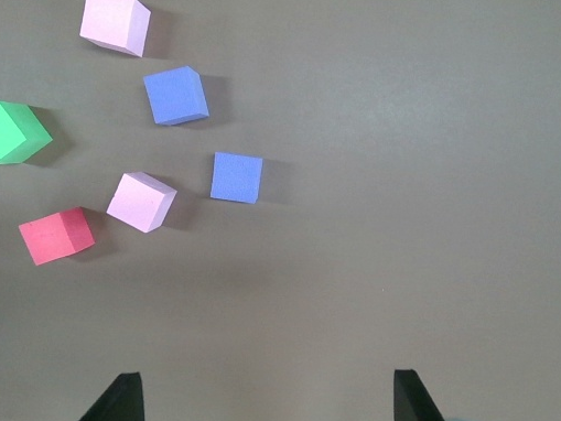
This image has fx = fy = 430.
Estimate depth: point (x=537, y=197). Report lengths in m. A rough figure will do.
Point (x=537, y=197) sits about 0.61 m away.

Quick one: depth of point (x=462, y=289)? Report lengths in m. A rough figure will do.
Depth: 0.63 m.

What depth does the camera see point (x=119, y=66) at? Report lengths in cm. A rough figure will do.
Approximately 61 cm.

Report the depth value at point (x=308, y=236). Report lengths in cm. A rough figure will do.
63 cm from the camera.

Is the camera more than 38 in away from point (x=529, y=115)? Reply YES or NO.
NO.

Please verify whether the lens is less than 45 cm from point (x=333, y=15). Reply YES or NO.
NO.

